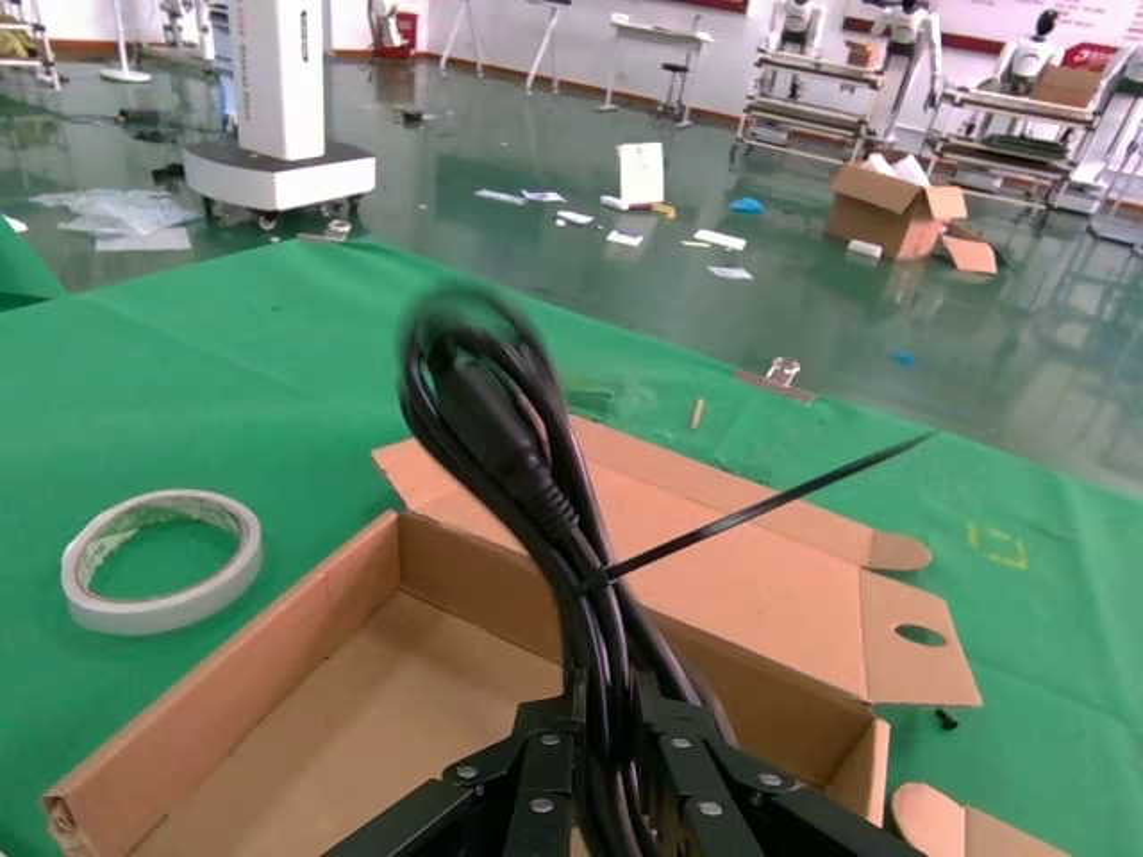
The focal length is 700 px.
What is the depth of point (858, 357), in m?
2.770
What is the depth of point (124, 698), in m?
0.297
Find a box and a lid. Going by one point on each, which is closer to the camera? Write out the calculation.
Box: pixel (899, 215), depth ~ 368.0 cm
Lid: pixel (779, 588), depth ~ 38.3 cm
Compare the depths: 38.3 < 368.0
Answer: lid
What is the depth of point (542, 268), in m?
3.025
